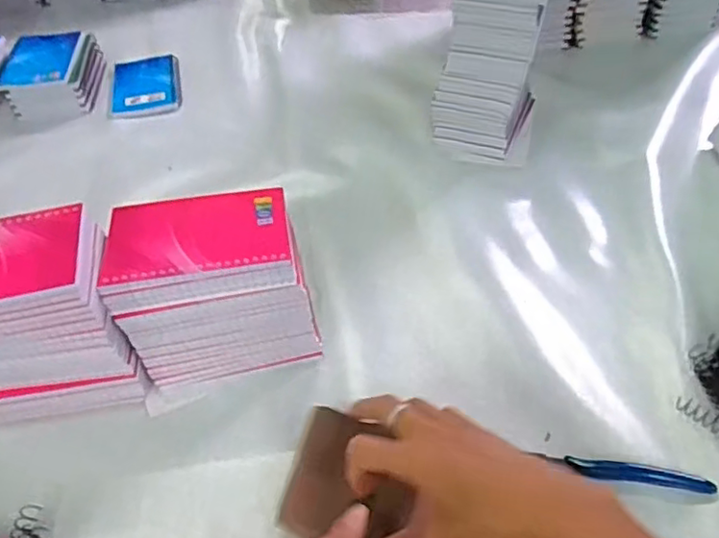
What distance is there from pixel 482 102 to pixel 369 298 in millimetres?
252

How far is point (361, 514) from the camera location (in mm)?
304

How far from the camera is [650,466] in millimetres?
406

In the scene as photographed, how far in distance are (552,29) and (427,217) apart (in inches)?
15.40

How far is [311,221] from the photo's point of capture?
59.7cm

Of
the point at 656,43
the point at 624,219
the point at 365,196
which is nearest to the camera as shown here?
the point at 624,219

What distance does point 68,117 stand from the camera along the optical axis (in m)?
0.773

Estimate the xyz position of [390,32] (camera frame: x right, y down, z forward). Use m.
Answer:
(0.046, -0.350, 0.888)

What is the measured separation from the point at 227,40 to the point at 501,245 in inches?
22.55

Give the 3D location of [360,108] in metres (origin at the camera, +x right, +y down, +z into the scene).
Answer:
(0.002, -0.199, 0.744)

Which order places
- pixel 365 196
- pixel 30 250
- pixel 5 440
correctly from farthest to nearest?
pixel 365 196 > pixel 5 440 > pixel 30 250

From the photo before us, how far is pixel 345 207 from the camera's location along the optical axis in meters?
0.612

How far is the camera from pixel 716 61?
770mm

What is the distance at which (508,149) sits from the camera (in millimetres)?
663

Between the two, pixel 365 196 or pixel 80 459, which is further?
pixel 365 196

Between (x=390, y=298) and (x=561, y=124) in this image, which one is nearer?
(x=390, y=298)

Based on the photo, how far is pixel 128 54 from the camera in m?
0.877

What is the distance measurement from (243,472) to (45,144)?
53.6 centimetres

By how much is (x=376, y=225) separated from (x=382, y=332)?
130 millimetres

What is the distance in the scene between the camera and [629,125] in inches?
27.21

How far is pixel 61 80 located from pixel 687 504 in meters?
0.789

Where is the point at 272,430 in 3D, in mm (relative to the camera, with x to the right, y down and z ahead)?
(-65, 120, 447)

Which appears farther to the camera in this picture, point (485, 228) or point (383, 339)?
point (485, 228)
